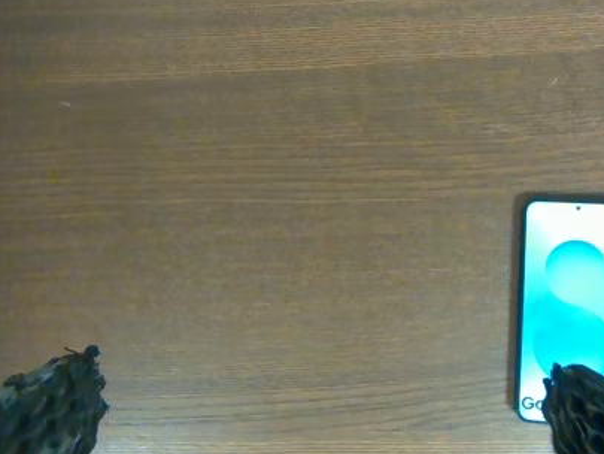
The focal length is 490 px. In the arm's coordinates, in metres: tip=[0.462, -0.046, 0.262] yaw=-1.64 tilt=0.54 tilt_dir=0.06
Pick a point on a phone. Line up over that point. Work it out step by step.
Phone: at (576, 233)
Going straight down, the gripper lands at: (359, 288)
Error right in the picture ≈ 0.155 m
Error up in the picture ≈ 0.042 m
Picture right, in the arm's axes = (cos(yaw), sin(yaw)) = (cos(-1.64), sin(-1.64)) = (-0.069, -0.998)
Picture up, in the arm's axes = (-sin(yaw), cos(yaw)) = (0.998, -0.069)
Move = error right × picture right + error up × picture up = 0.155 × (-0.069, -0.998) + 0.042 × (0.998, -0.069) = (0.031, -0.158) m
New position = tip + move = (0.462, -0.046) + (0.031, -0.158) = (0.493, -0.204) m
Distance to move = √(0.031² + (-0.158)²) = 0.161 m
Already lined up (within 0.02 m)? 0.161 ≥ 0.02, so no
